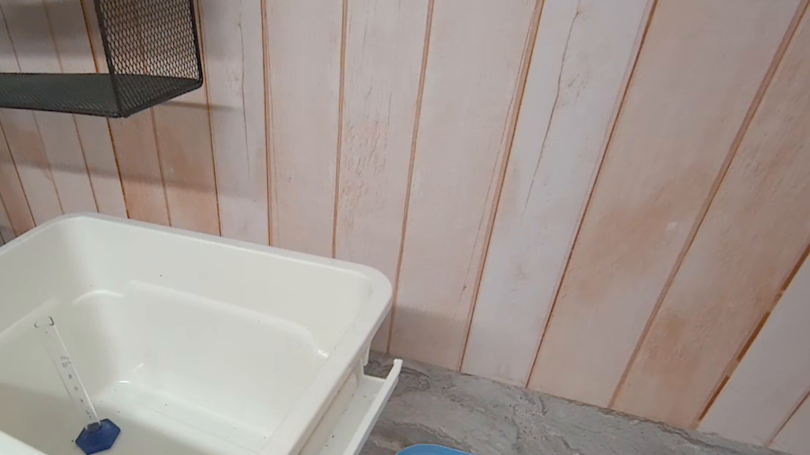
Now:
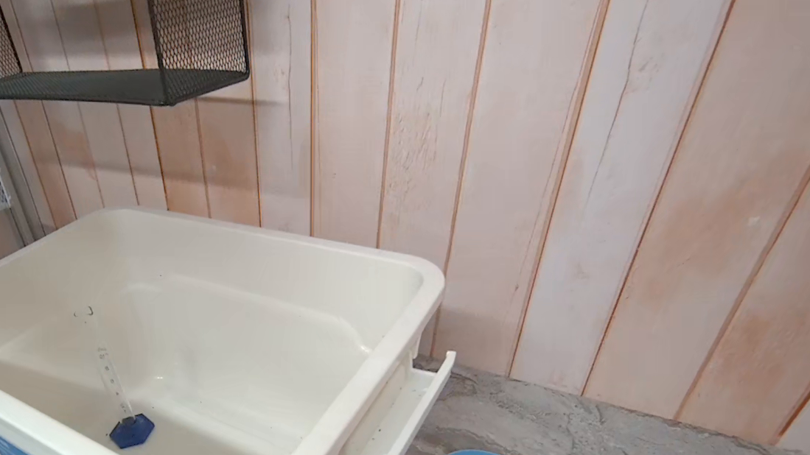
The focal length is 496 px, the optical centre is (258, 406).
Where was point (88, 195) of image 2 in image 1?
[45, 196]
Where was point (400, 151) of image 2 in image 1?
[352, 157]
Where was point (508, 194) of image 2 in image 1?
[454, 199]
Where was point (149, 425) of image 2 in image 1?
[115, 430]
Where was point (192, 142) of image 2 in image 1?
[149, 144]
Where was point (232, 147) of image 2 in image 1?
[189, 150]
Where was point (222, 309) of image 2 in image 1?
[183, 315]
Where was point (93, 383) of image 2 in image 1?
[56, 391]
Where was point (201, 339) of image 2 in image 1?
[164, 343]
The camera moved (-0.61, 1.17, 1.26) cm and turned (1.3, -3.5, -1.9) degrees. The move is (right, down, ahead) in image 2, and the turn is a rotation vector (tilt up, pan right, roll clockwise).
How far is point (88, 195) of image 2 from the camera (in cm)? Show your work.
Match in image 1: (45, 196)
Lens distortion: small, but non-square pixels can throw off triangulation
Estimated depth ≈ 69.7 cm
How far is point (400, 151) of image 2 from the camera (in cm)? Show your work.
Match in image 1: (352, 157)
Lens distortion: small, but non-square pixels can throw off triangulation
Estimated depth ≈ 44.4 cm
